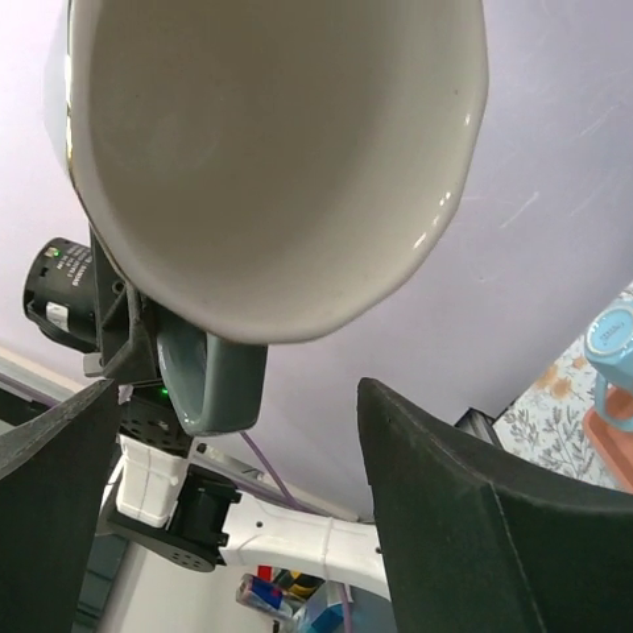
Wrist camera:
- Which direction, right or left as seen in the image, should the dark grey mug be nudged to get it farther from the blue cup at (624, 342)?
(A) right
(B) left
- B
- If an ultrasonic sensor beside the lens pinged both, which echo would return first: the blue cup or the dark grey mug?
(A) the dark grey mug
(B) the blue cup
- A
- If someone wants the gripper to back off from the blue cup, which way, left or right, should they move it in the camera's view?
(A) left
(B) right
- A
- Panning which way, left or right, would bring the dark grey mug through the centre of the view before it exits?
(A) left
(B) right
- A
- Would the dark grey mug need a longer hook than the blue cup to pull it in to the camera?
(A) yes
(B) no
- B
